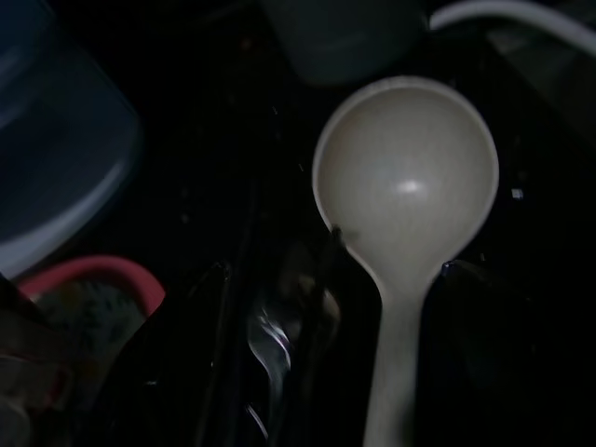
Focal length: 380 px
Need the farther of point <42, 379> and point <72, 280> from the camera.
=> point <72, 280>
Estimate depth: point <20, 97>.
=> 0.243 m
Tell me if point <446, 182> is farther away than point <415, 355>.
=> yes
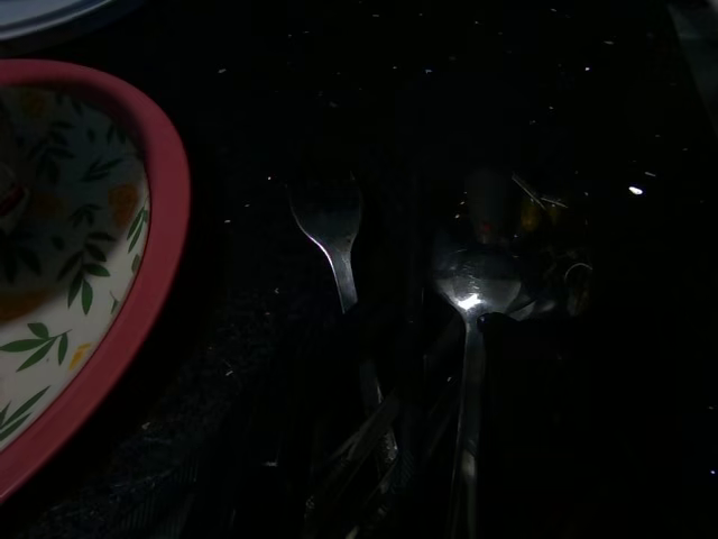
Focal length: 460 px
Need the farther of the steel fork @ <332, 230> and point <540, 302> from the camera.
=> the steel fork @ <332, 230>
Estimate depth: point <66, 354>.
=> 0.137 m
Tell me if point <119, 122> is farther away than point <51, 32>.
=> no
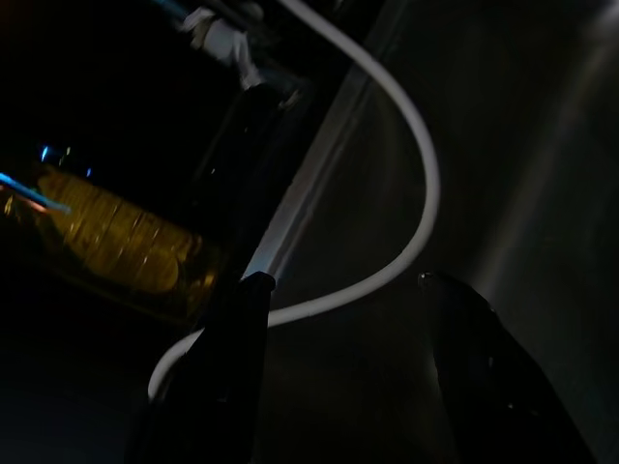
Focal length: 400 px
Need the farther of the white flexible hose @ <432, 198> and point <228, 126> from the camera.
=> point <228, 126>
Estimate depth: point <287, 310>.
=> 0.289 m
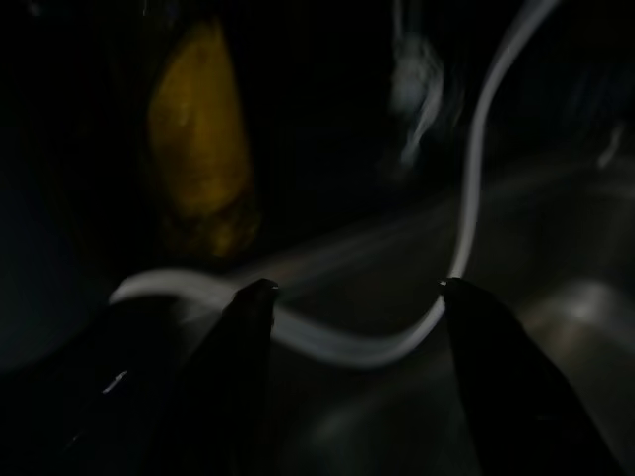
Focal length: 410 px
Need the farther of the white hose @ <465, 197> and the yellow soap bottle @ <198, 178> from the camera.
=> the white hose
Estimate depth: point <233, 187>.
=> 0.329 m
